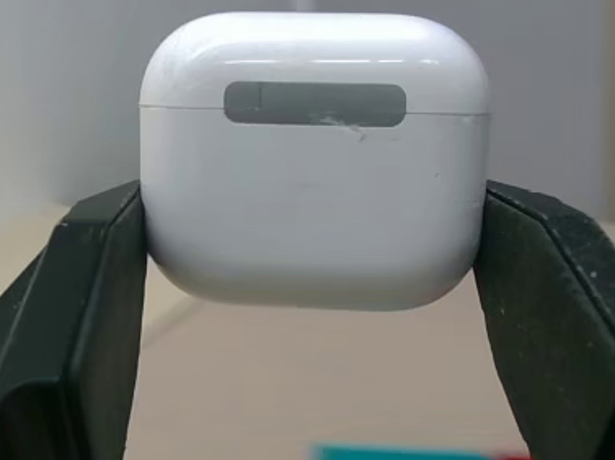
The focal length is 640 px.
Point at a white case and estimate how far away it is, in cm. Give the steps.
Pixel: (318, 162)
Opposite edges: (141, 162), (486, 162)
Apparent size = 486 - 141 = 345 px
Real size ≈ 4.8 cm
Depth = focal length · real size / apparent size = 640 · 4.8 / 345 = 8.9 cm
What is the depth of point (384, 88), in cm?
8.5
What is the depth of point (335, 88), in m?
0.086
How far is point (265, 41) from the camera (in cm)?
8.7
